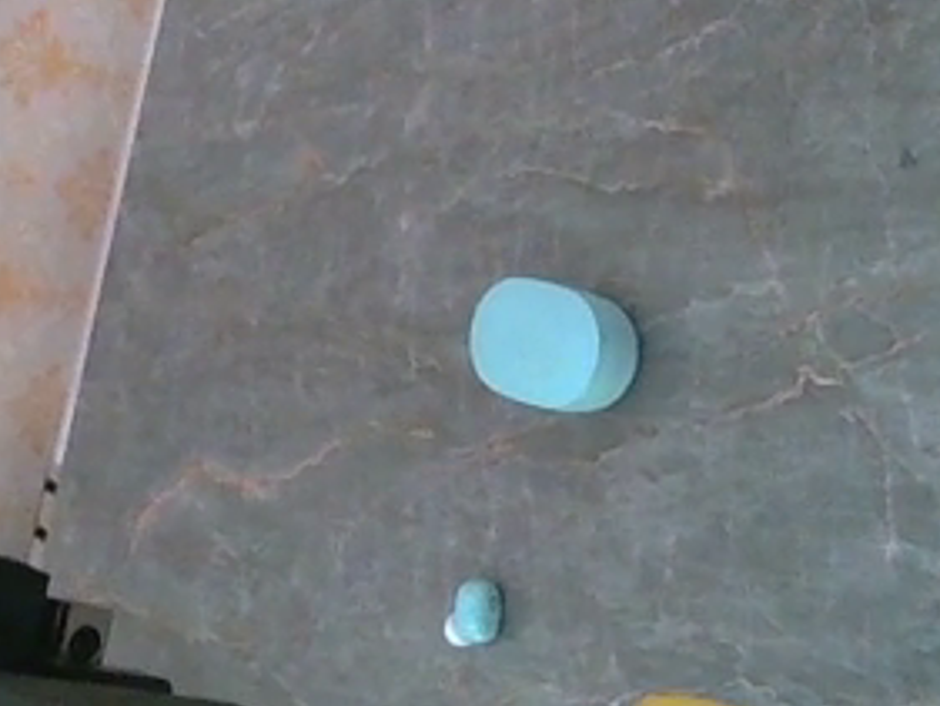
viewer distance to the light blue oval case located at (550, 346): 42.4 centimetres
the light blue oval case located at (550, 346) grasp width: 4.0 centimetres
